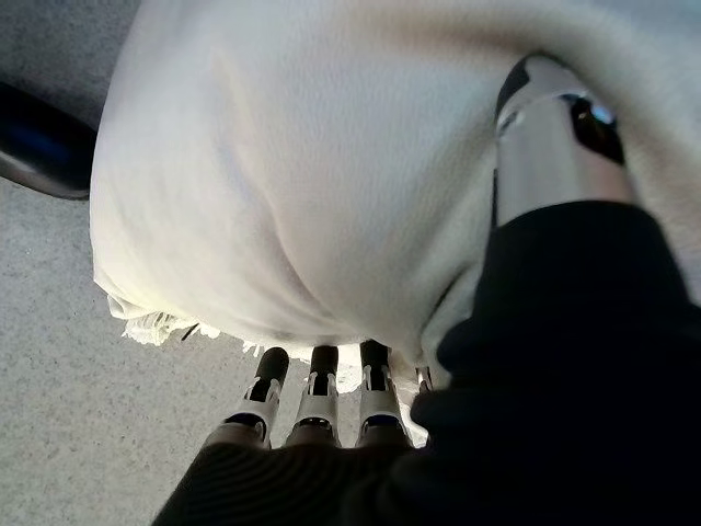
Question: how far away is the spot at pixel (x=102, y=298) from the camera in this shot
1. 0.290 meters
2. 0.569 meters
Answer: 1

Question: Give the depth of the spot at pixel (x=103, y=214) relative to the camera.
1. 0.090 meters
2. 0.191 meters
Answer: 2

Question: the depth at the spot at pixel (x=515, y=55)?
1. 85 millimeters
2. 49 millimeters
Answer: 1

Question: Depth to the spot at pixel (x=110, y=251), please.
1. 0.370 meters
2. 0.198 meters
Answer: 2

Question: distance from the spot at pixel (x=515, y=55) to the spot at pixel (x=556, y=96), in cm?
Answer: 2.1 centimeters

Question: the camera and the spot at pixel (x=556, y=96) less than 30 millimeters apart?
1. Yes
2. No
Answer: 2

